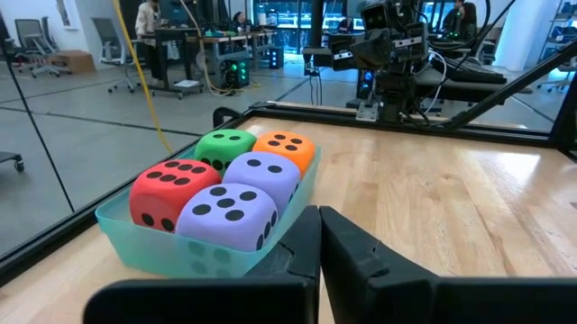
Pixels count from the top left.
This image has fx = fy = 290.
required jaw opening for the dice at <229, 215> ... 0.086 m
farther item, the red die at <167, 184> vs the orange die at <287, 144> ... the orange die
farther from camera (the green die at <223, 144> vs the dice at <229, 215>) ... the green die
